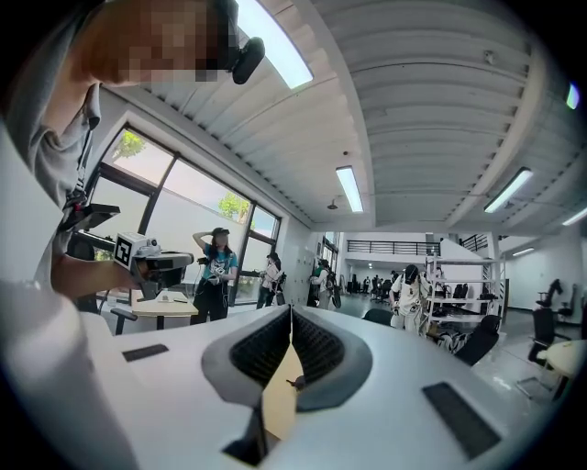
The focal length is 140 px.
Let me know the depth of the point at 293,281. Roughly is fine.
2.8 meters

Looking at this photo, what's the depth of the point at 384,210? Roughly is fine.
2.7 meters

Depth estimate for the point at 233,187, please. Roughly is fine.
2.4 meters

